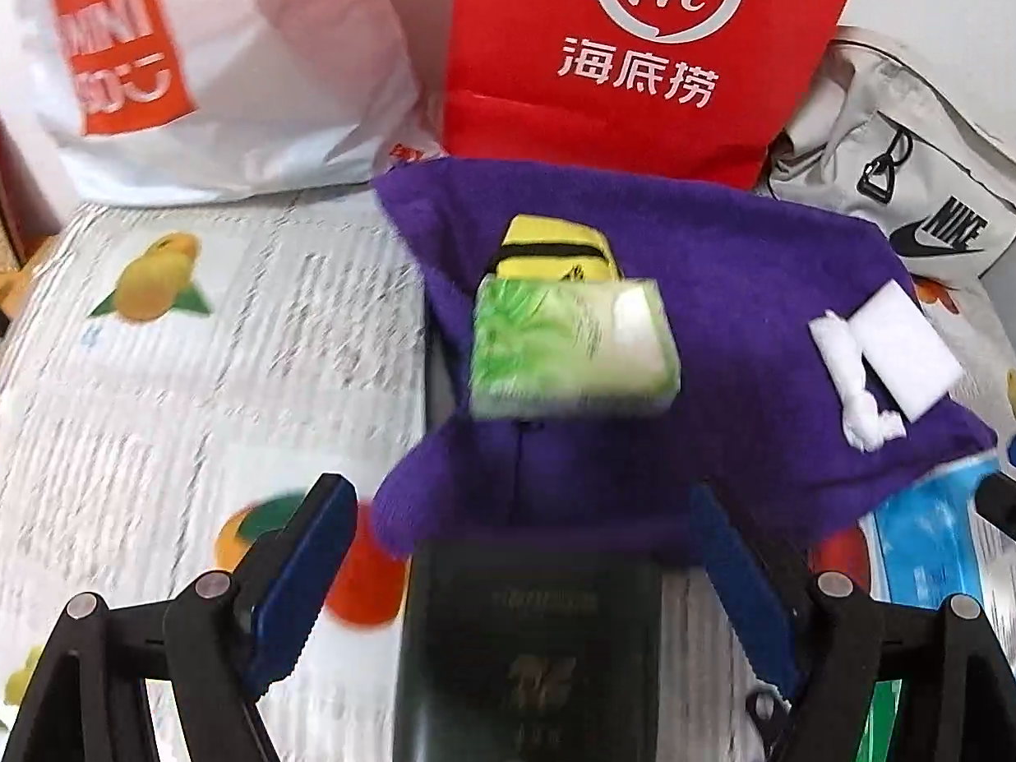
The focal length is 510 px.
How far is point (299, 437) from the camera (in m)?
0.205
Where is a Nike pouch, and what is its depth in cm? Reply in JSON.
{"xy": [881, 141], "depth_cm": 29.1}
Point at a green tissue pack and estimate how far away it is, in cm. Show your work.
Position in the image: (556, 349)
Opposite edges: (473, 347), (675, 347)
Apparent size = 675 - 473 = 202 px
True size ~ 7.4 cm
Distance = focal length * true size / apparent size = 510 * 7.4 / 202 = 18.7 cm
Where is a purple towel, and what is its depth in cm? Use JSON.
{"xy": [744, 268], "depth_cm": 31.3}
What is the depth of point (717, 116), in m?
0.283
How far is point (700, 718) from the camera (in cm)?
16.7
